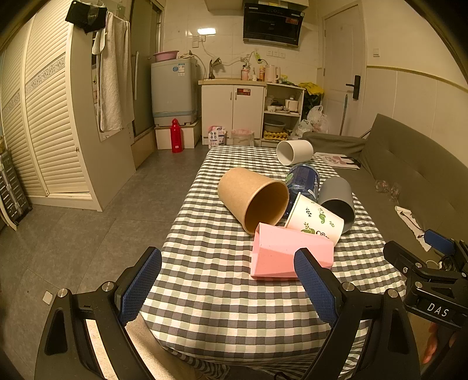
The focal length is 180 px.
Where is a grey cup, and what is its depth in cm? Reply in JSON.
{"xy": [335, 195], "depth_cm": 24.8}
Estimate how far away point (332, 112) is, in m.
1.65
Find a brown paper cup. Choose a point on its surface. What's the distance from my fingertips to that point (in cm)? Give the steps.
Where the fingertips would meet: at (227, 247), depth ≈ 13.1 cm
Brown paper cup: at (262, 203), depth ≈ 30.3 cm
Ahead = object depth - fingertip depth = 30.3 - 13.1 = 17.2 cm
Right of the fingertips ≈ 6.0 cm
Down from the fingertips ≈ -2.8 cm
Distance = √(ahead² + right² + down²) = √(17.2² + 6.0² + (-2.8)²) = 18.4 cm
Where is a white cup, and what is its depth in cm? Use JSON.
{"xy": [307, 217], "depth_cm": 22.3}
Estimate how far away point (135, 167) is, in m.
1.57
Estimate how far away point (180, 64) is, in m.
1.46
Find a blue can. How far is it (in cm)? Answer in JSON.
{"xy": [303, 180], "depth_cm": 28.7}
